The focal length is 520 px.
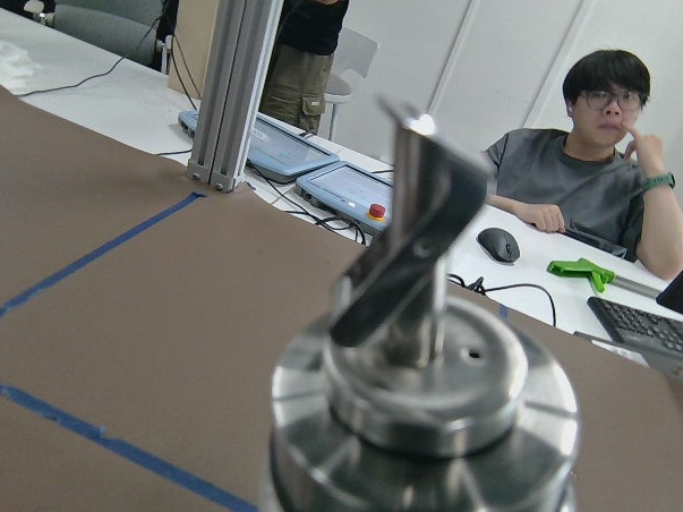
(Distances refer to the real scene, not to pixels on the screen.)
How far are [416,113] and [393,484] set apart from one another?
0.313 ft

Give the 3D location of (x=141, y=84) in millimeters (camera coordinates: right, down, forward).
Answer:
(-487, -417, 1281)

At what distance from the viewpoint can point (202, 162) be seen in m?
0.66

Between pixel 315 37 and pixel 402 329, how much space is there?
1.63m

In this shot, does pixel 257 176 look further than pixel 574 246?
No

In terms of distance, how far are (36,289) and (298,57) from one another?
138.0cm

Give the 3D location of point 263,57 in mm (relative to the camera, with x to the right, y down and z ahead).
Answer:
(-88, -223, 590)

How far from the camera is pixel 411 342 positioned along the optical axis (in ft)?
0.49

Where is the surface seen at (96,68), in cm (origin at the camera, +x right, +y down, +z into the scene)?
(-59.2, -45.4, 127.7)

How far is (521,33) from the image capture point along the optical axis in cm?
220.0

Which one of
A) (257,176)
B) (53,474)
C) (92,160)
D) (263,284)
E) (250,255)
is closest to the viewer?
(53,474)

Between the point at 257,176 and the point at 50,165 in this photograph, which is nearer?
the point at 50,165

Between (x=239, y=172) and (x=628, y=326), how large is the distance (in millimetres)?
714

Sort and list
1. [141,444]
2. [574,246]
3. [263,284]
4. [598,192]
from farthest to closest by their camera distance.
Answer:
[598,192] → [574,246] → [263,284] → [141,444]

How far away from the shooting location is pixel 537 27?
7.140ft

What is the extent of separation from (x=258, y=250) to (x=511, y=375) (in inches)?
18.03

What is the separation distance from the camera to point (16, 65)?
1.09 meters

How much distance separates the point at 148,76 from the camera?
4.440 ft

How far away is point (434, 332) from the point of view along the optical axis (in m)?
0.15

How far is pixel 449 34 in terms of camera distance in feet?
7.46

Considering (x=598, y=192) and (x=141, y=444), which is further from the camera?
(x=598, y=192)

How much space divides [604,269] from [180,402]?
99.8 centimetres

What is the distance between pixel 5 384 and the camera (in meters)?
0.34
